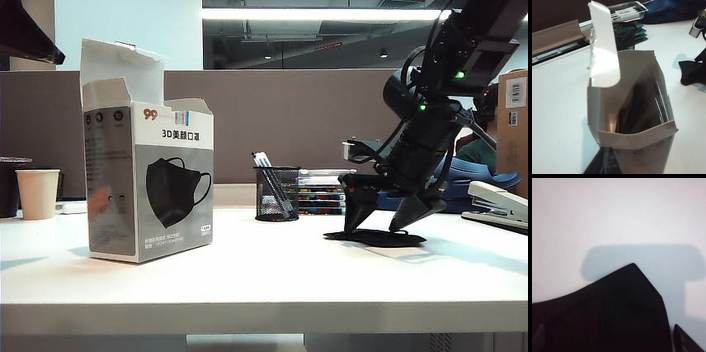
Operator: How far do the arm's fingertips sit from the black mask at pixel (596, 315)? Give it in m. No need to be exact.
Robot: 0.01 meters
